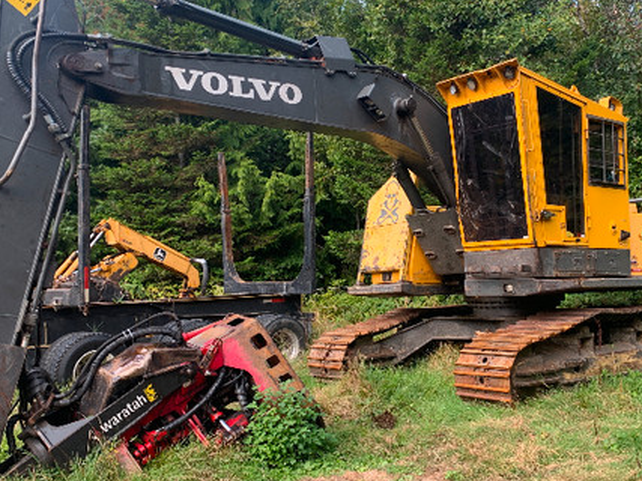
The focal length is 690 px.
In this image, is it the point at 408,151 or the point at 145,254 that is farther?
the point at 145,254

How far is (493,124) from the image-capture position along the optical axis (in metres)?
6.62

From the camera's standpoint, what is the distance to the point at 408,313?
8.58 metres

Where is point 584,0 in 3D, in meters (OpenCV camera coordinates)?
(6.29, -5.75, 15.98)

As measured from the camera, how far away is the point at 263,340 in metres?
5.27

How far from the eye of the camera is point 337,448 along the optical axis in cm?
510

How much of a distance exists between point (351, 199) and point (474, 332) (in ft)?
29.3

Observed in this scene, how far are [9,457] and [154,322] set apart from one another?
7099mm

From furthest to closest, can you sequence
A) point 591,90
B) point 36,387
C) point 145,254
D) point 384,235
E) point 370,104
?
point 591,90, point 145,254, point 384,235, point 370,104, point 36,387

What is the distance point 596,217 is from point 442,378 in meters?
2.36

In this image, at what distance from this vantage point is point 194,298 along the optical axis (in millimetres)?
11323

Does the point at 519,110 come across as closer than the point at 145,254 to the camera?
Yes

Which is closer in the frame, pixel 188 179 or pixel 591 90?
pixel 591 90

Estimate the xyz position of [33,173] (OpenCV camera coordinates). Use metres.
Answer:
(-1.90, -0.44, 4.77)

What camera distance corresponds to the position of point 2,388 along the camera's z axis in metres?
4.39

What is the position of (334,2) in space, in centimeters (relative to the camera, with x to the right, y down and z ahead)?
(36, -606, 1756)

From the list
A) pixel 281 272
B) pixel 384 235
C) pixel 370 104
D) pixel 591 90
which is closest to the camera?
pixel 370 104

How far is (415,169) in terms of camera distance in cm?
723

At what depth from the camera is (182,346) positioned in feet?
17.0

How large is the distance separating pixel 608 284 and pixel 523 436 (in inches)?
99.3

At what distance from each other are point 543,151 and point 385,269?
2464 millimetres

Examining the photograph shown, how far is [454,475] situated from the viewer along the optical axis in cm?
441

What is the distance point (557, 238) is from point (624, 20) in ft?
38.2
